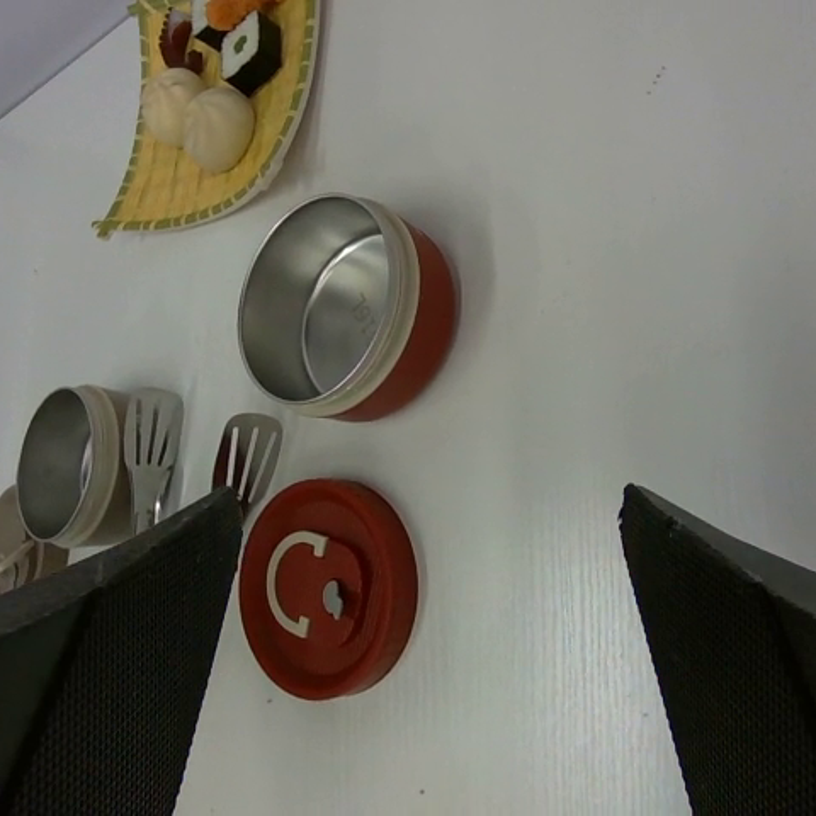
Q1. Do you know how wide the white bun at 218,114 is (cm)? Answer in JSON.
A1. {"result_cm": 4.5}

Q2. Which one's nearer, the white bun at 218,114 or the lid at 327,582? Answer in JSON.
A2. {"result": "lid"}

